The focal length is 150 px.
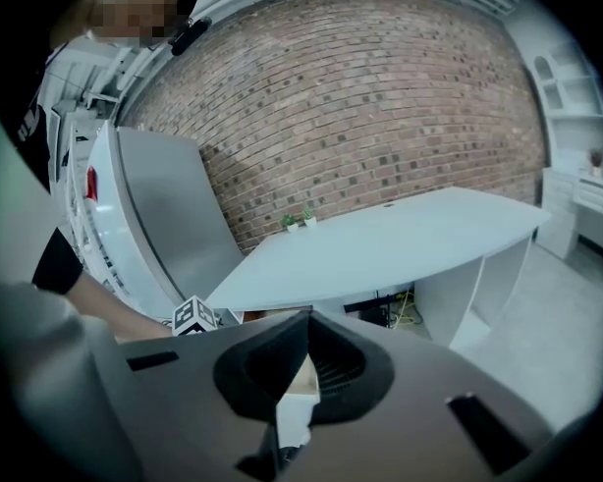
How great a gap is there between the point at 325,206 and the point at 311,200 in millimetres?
84

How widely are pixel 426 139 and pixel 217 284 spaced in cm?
136.1

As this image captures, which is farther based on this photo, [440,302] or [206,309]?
[440,302]

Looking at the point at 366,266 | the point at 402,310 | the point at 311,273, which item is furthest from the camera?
the point at 402,310

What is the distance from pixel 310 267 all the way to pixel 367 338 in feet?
1.16

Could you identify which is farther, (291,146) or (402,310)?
(402,310)

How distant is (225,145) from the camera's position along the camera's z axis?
0.75 m

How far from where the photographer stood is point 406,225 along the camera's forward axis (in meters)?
0.44

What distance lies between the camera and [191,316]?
0.21 meters

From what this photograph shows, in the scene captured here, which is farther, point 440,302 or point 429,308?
point 429,308

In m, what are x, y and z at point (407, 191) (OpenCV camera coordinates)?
(0.593, -0.279, 0.704)

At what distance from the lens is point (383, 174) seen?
69.5 cm

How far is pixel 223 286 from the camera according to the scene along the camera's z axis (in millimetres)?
489

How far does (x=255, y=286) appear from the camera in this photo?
1.388 feet

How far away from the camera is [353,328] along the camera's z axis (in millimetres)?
77

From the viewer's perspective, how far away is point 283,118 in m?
0.66

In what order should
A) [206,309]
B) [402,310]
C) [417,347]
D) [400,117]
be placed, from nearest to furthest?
[417,347] < [206,309] < [400,117] < [402,310]

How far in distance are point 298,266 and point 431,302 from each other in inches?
29.51

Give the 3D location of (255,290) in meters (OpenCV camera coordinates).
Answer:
(-0.130, 0.139, 0.403)

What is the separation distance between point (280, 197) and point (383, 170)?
59.3 cm

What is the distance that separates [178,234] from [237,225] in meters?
0.43

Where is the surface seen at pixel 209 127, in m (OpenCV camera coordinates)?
(-0.580, -0.709, 0.711)

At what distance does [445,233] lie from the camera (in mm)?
309
